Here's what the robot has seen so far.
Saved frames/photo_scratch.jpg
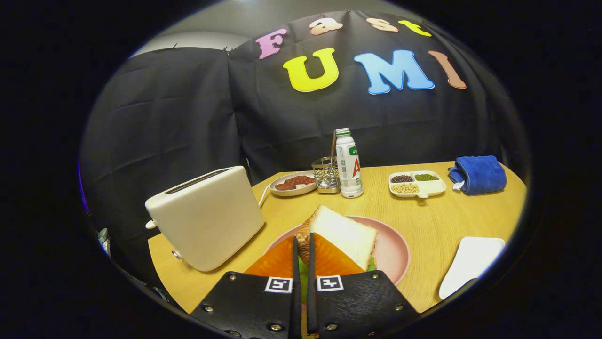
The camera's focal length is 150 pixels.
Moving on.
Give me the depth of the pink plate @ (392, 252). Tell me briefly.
About 152 millimeters from the camera.
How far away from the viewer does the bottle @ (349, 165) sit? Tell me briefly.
About 365 millimeters from the camera.
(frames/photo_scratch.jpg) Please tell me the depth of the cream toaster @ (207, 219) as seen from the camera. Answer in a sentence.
The depth is 199 millimeters.
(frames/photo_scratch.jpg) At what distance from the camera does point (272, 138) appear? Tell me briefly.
About 826 millimeters from the camera.
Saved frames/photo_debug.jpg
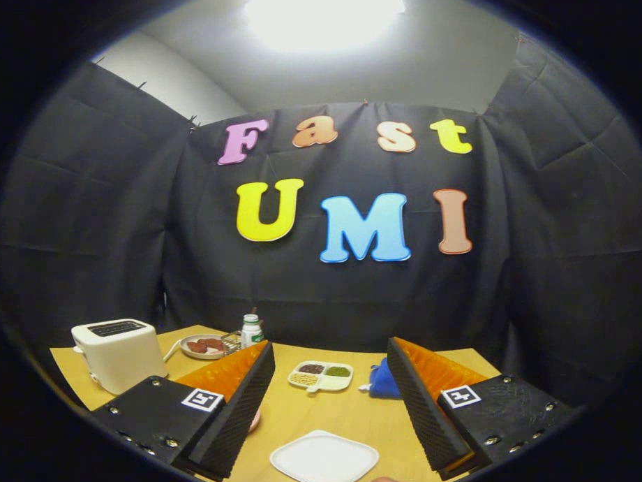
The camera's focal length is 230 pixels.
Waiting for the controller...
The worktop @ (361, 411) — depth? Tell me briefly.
Roughly 319 millimeters.
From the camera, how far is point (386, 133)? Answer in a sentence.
That's 847 millimeters.
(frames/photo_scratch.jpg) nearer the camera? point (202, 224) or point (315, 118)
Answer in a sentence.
The nearer one is point (202, 224).
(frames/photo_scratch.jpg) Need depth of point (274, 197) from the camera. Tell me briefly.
504 millimeters from the camera.
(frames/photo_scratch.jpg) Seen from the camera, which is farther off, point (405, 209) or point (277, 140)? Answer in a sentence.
That's point (277, 140).
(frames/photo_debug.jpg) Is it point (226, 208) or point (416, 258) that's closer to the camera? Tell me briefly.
Point (416, 258), it seems.
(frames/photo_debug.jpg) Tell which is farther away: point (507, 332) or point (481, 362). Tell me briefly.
Point (507, 332).
